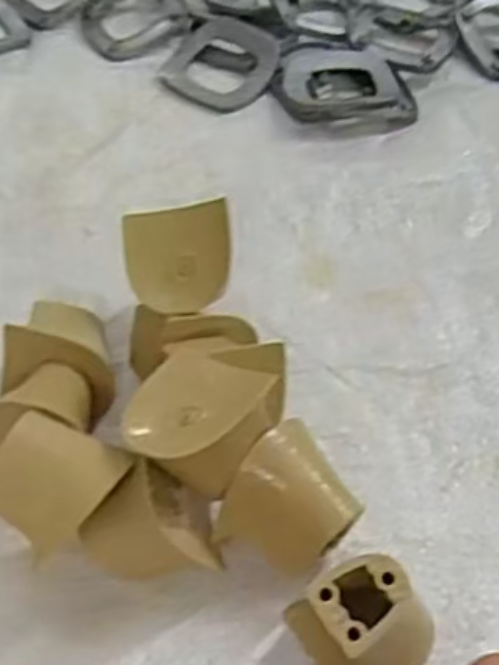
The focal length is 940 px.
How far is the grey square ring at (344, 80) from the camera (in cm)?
52.8
